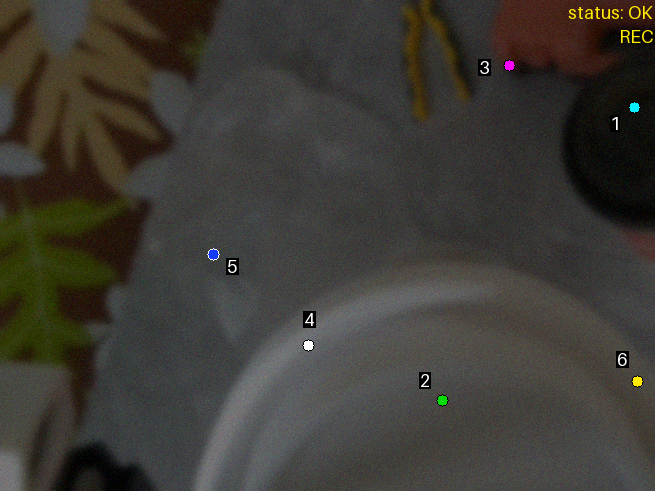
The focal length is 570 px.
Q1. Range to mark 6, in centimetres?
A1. 8.6

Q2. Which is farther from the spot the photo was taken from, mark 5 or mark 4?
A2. mark 5

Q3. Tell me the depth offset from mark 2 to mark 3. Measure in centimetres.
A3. 38.3

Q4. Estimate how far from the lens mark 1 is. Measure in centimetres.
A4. 25.4

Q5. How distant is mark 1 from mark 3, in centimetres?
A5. 22.8

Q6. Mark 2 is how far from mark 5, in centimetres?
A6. 54.5

